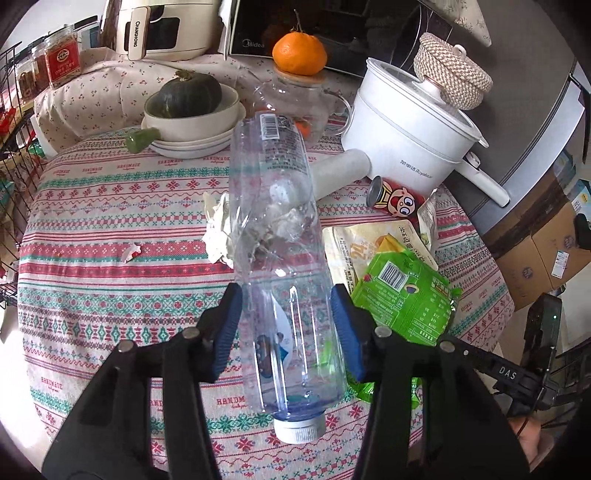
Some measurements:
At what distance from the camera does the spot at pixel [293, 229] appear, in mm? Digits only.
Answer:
123
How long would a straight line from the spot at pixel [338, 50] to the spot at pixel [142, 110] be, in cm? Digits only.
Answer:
40.7
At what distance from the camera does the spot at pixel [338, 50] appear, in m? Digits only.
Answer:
0.335
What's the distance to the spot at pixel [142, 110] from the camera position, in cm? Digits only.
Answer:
33.8
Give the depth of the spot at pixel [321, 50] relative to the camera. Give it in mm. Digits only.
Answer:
249
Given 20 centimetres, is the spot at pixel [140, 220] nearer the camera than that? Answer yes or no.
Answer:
No.
